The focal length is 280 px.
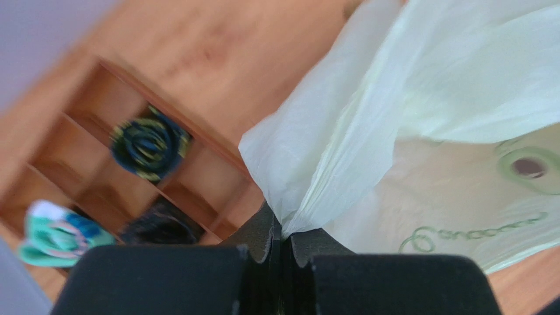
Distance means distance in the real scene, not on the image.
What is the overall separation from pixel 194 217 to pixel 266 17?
0.948 ft

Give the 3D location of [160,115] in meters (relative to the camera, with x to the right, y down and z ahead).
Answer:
(-0.159, -0.058, 0.364)

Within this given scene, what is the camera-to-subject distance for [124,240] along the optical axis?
0.350 m

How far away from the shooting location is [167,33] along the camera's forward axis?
0.410 meters

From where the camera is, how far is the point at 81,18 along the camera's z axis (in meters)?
0.400

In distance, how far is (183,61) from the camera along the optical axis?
40.8 centimetres

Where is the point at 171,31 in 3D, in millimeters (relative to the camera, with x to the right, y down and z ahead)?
(-164, -187, 409)

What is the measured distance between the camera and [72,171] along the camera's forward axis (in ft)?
1.372

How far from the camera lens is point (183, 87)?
0.409 meters

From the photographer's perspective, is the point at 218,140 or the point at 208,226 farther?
the point at 218,140

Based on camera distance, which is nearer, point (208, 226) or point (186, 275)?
point (186, 275)

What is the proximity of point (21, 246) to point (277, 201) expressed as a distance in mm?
395

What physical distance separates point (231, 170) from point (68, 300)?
371mm

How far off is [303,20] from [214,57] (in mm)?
136

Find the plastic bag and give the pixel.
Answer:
(407, 99)

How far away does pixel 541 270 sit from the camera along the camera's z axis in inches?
14.45

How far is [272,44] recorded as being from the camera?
397 mm

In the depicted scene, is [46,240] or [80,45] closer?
[46,240]
